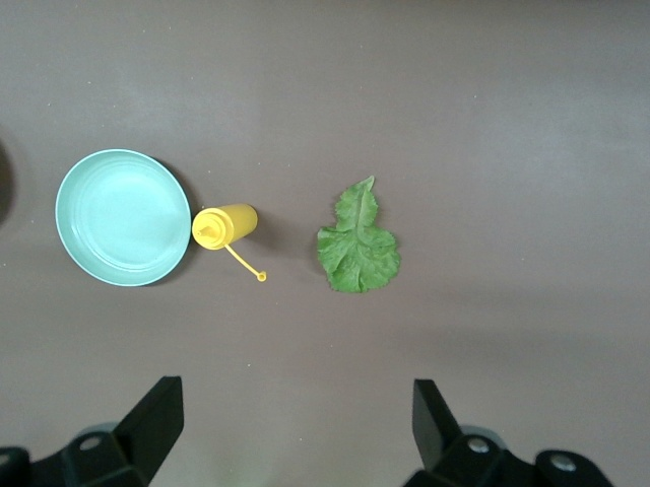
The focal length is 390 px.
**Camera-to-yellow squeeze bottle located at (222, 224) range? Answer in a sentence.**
The image puts the yellow squeeze bottle located at (222, 224) at a depth of 0.43m.

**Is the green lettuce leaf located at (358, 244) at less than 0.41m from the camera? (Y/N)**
N

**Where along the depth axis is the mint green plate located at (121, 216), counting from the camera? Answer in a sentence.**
The distance from the camera to the mint green plate located at (121, 216) comes out to 0.58m.

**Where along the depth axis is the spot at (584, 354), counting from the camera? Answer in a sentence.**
Along the camera's viewing axis, the spot at (584, 354) is 0.60m out.

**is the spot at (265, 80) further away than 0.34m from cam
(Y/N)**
Y

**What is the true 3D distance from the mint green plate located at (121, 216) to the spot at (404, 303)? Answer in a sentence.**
The distance from the mint green plate located at (121, 216) to the spot at (404, 303) is 0.44m.

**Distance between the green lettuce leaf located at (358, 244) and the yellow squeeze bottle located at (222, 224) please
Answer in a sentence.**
The distance separating the green lettuce leaf located at (358, 244) and the yellow squeeze bottle located at (222, 224) is roughly 0.21m.

